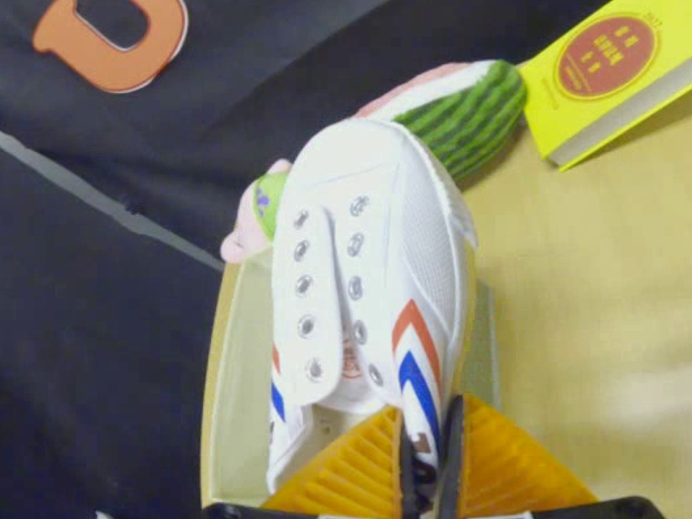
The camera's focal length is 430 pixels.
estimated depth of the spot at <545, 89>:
0.428 m
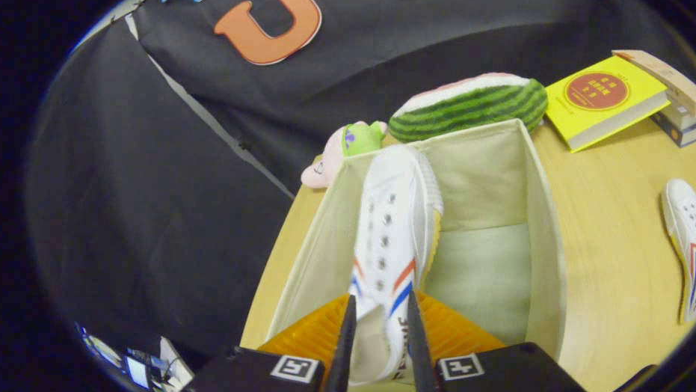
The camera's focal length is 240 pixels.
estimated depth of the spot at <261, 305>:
0.406 m
